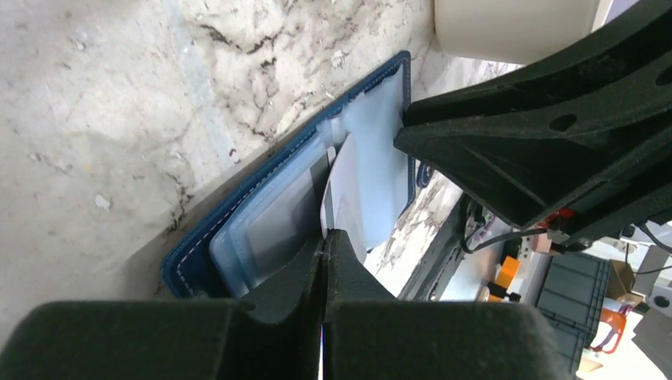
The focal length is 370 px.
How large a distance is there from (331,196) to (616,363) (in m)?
2.839

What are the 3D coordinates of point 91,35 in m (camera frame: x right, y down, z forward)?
(-0.051, -0.033, 0.078)

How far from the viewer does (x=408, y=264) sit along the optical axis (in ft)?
0.995

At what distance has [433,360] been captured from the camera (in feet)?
0.099

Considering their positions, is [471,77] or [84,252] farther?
[471,77]

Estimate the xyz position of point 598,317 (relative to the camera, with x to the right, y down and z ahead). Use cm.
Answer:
(165.2, 79.9, 222.8)

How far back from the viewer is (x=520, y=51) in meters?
0.189

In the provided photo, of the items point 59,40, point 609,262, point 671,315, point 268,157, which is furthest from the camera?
point 609,262

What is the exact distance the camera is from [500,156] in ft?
0.561

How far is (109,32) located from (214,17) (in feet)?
0.092

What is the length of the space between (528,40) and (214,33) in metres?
0.157

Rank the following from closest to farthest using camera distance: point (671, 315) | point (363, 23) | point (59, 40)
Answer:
1. point (59, 40)
2. point (363, 23)
3. point (671, 315)

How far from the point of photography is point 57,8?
7.2 centimetres

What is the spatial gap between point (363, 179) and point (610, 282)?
9.514 feet

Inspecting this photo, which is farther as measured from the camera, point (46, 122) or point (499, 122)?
point (499, 122)

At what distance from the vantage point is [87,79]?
0.260 ft

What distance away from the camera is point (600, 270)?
2423 millimetres

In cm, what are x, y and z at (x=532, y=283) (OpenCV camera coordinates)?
(137.0, 64.9, 249.0)

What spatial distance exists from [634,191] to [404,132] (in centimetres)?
10.0

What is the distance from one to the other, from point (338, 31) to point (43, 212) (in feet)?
0.367

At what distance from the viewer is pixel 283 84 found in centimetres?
12.7

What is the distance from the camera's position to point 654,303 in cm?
73.1

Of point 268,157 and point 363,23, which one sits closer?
point 268,157
